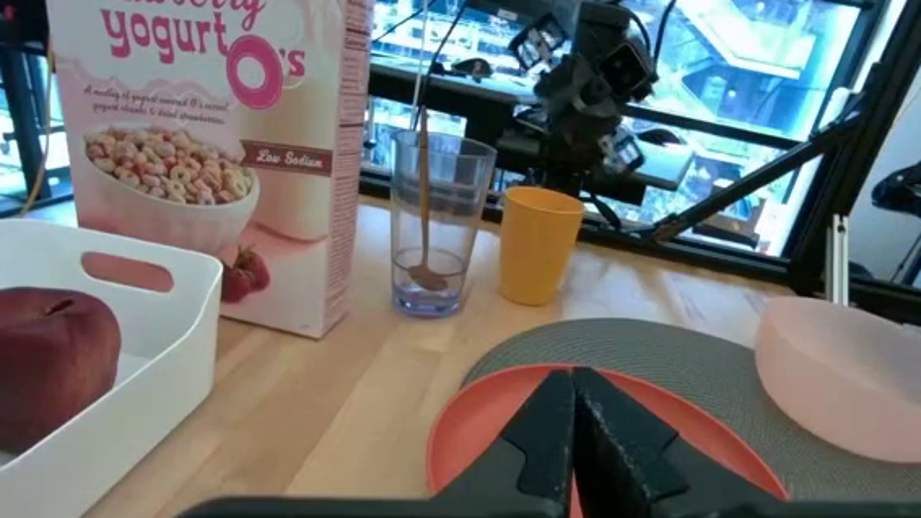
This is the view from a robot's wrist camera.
- What depth would a depth sensor at the camera report for the thin gold spoon at (x=425, y=202)? Roughly is fine.
- ~41cm
- sideways move needed to align with the thin gold spoon at (x=425, y=202)? Roughly is fine.
- left: 8cm
